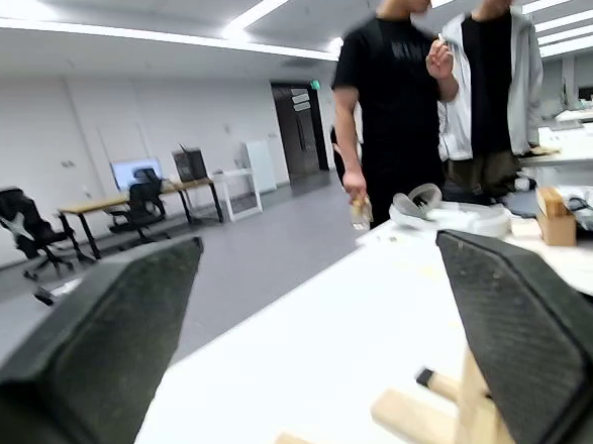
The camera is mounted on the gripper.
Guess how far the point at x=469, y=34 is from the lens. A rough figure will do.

About 1219 millimeters from the camera.

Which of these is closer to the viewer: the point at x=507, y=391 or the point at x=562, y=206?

The point at x=507, y=391, it seems.

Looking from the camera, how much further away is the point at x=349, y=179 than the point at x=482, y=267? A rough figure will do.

Around 950 millimeters deeper.

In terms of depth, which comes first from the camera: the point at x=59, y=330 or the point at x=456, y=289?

The nearer one is the point at x=59, y=330.

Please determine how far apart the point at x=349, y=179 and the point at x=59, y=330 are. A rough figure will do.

I get 1009 millimeters.

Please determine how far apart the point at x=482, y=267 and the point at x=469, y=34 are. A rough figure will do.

Best guess: 1508 millimeters.

